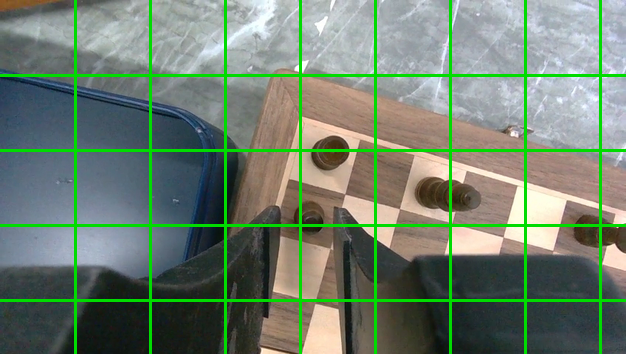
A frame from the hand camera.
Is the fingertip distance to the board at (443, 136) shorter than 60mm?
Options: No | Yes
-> No
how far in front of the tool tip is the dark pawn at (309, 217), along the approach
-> 6mm
